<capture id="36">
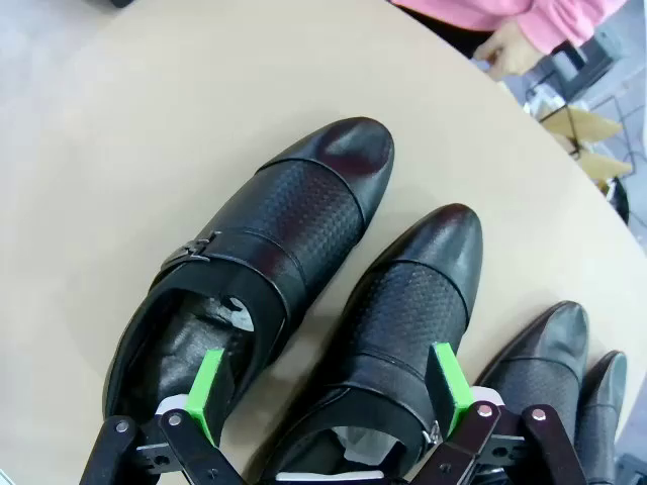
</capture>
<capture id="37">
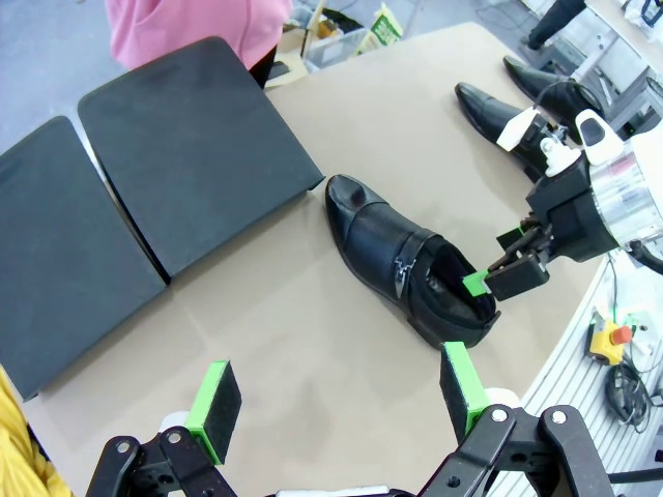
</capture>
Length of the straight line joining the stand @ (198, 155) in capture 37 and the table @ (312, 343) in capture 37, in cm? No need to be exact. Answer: 25 centimetres
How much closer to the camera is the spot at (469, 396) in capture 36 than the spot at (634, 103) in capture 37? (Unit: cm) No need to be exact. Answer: 133 centimetres
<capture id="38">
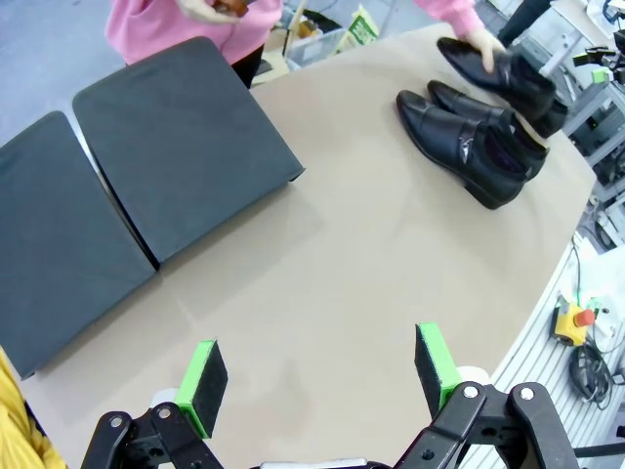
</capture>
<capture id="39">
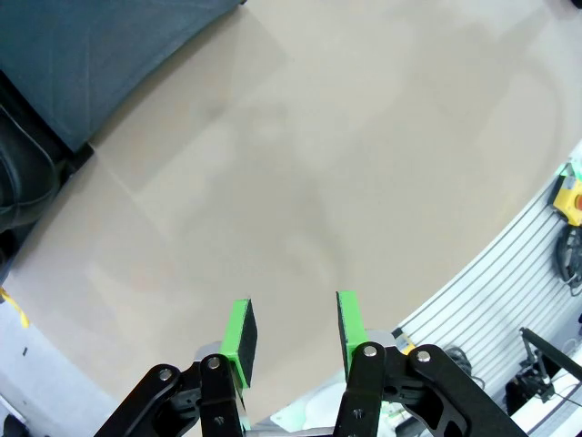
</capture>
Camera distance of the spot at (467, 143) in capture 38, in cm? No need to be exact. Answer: 52 centimetres
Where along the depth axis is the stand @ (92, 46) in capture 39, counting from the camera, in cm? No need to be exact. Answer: 22 centimetres
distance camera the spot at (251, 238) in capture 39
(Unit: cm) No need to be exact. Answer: 36 centimetres
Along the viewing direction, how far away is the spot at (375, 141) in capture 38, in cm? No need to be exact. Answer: 57 centimetres
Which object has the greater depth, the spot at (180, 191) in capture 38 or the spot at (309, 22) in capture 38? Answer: The spot at (309, 22) in capture 38
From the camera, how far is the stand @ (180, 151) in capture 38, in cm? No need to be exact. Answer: 39 centimetres
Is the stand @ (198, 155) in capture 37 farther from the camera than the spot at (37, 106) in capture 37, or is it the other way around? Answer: The spot at (37, 106) in capture 37
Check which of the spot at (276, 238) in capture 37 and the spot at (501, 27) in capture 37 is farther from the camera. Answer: The spot at (501, 27) in capture 37
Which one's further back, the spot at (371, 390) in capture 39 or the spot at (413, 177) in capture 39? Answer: The spot at (413, 177) in capture 39
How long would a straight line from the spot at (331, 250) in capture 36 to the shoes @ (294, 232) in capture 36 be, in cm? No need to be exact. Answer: 3 centimetres
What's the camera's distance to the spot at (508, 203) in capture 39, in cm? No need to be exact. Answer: 38 centimetres
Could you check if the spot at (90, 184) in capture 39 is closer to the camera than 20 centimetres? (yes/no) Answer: No
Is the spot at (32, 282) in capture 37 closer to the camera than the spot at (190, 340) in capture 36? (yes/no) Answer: No
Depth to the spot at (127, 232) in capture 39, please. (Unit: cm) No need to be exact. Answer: 34 centimetres
